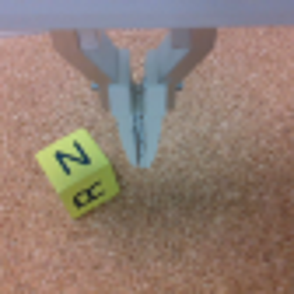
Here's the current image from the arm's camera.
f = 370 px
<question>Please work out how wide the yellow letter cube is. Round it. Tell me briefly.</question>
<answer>Around 0.03 m across.</answer>
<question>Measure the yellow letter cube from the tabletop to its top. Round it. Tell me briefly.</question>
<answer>I'd say 0.04 m.</answer>
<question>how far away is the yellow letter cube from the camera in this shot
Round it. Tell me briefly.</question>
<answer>Close to 0.21 m.</answer>
